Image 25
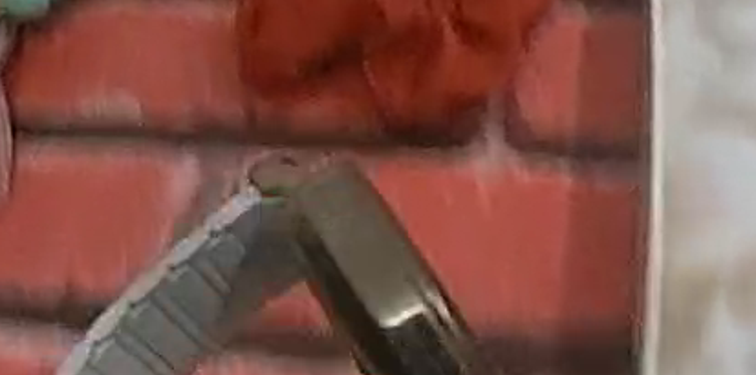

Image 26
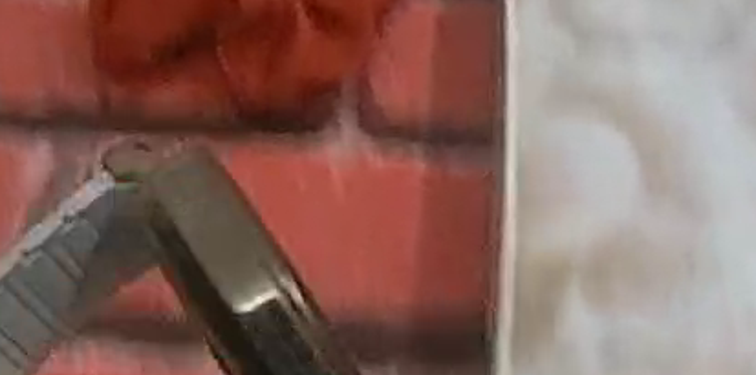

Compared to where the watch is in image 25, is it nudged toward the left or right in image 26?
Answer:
left
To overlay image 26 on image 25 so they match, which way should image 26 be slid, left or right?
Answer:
right
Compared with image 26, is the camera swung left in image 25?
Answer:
yes
